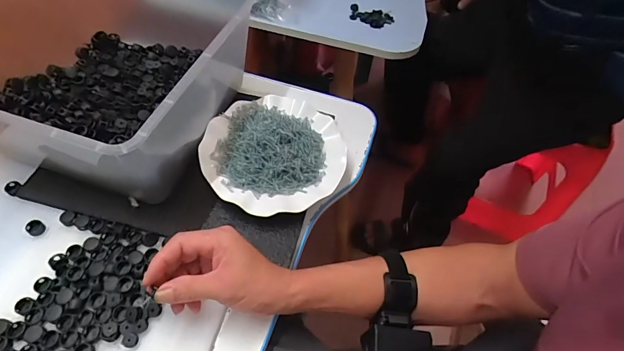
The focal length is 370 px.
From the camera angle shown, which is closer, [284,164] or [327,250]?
[284,164]

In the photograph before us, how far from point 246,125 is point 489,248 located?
32.3 cm

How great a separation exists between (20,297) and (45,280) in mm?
25

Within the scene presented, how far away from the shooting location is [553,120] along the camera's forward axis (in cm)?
77.2

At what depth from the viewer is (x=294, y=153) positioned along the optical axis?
46.4 centimetres

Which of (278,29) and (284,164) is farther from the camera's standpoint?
(278,29)

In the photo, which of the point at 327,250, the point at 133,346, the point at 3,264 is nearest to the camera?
the point at 133,346

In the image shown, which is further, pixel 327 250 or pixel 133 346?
pixel 327 250

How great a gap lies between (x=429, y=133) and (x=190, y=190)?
102.6cm

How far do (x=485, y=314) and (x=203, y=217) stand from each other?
1.095ft

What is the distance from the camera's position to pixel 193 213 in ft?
1.459

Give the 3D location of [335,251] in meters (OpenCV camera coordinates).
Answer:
(0.066, 0.215, 1.050)

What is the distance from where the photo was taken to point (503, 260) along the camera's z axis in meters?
0.389

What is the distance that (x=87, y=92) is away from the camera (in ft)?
1.749

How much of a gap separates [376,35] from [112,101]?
0.423 m

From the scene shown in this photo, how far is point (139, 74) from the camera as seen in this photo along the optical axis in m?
0.558

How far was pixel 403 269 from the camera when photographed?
40.0cm

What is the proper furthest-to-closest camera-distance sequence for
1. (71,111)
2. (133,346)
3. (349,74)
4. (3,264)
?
(349,74) → (71,111) → (3,264) → (133,346)

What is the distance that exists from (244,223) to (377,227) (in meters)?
0.744

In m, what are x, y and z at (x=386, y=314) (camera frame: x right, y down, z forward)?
(0.078, 0.147, 0.392)

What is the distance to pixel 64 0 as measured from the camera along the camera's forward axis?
22.05 inches

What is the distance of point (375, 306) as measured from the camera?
39.4 cm

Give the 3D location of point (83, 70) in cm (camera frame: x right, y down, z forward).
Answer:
(-34.1, -15.7, 55.3)
